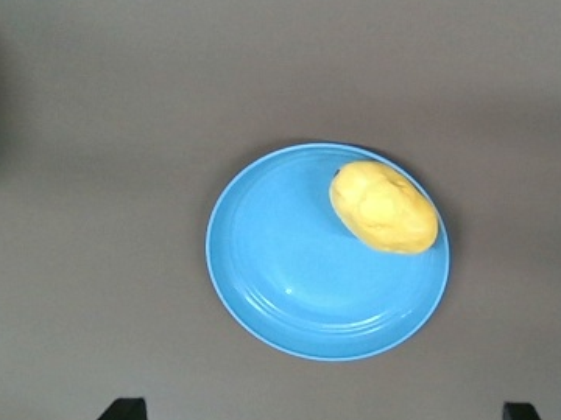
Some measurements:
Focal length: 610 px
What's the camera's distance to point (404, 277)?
It's about 49.9 centimetres away.
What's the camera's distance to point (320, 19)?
It's about 43.9 centimetres away.
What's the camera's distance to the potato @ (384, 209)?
It's about 42.7 centimetres away.
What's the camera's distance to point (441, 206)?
It's about 47.7 centimetres away.
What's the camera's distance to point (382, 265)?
It's about 50.0 centimetres away.
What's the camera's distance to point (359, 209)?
It's about 43.2 centimetres away.
